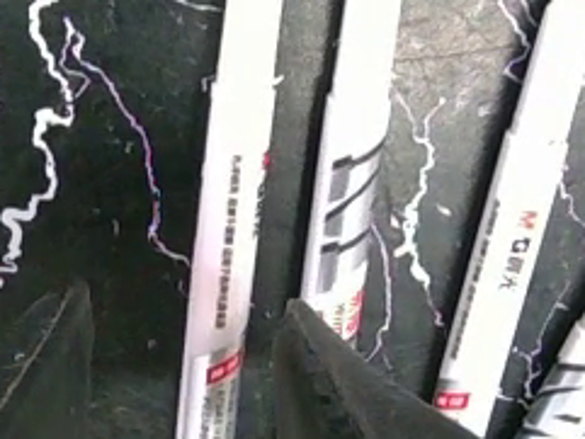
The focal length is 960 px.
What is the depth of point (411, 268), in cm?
16.7
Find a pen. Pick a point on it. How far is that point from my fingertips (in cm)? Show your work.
Where the fingertips would meet: pixel (177, 312), depth ≈ 14.9 cm
Pen: pixel (236, 158), depth ≈ 15.2 cm
Ahead = object depth - fingertip depth = 15.2 - 14.9 = 0.3 cm
Right of the fingertips ≈ 0.9 cm
Down from the fingertips ≈ -2.4 cm
Total distance = sqrt(ahead^2 + right^2 + down^2) = sqrt(0.3^2 + 0.9^2 + (-2.4)^2) = 2.6 cm
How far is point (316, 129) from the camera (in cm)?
15.6
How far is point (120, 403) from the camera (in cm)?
17.5
